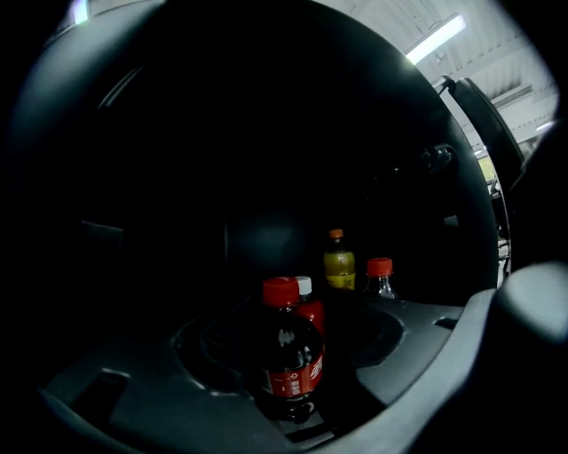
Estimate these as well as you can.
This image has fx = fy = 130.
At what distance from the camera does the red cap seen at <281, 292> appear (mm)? 97
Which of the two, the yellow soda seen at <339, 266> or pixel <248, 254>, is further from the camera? pixel <248, 254>
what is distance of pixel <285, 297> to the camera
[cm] 9.6
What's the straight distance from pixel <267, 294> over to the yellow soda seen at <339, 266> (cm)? 16.9
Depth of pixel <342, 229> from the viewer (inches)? 10.6
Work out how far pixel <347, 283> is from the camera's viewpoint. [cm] 21.4
